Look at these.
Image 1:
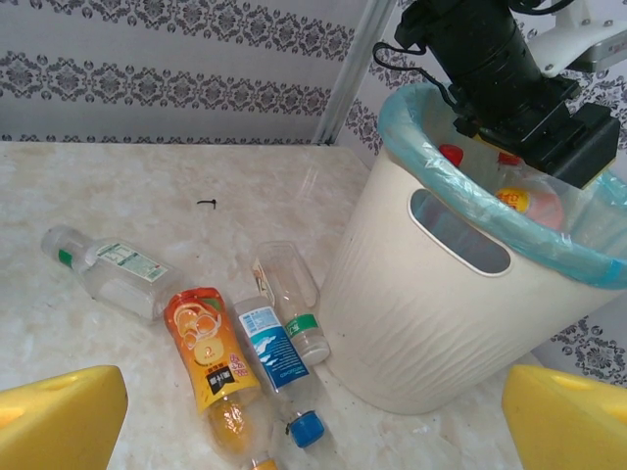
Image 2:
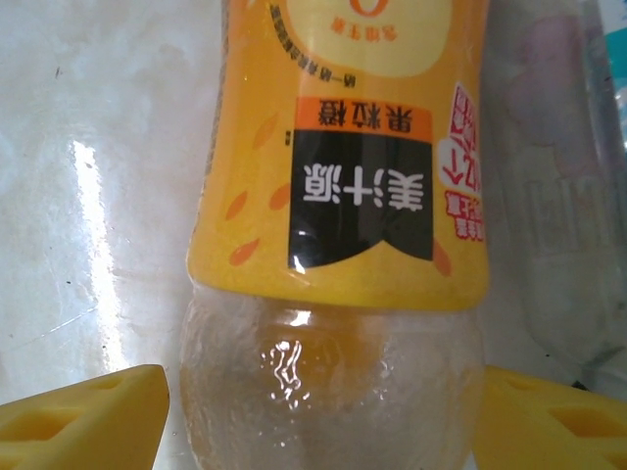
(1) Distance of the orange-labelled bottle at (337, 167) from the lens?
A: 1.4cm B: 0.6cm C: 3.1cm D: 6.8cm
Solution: D
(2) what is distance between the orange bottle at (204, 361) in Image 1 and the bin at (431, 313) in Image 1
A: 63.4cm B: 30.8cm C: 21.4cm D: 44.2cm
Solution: C
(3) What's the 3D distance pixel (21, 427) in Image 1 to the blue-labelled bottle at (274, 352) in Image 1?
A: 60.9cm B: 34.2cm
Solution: B
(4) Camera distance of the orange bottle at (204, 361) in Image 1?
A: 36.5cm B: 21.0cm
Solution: A
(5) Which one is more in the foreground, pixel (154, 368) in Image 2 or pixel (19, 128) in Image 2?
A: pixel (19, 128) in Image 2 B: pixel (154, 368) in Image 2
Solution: B
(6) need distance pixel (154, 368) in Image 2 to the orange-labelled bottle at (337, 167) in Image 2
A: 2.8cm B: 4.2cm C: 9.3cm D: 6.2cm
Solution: D
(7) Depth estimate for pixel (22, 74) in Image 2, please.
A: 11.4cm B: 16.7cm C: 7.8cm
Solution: A
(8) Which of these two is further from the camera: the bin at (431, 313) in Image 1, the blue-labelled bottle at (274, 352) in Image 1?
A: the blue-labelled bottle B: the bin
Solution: A
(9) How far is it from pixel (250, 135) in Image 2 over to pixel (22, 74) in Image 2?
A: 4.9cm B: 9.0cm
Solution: B
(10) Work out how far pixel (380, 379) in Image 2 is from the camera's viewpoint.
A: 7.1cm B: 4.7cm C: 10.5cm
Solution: A
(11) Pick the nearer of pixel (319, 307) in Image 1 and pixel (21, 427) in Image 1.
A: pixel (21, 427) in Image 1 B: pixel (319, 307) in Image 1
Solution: A
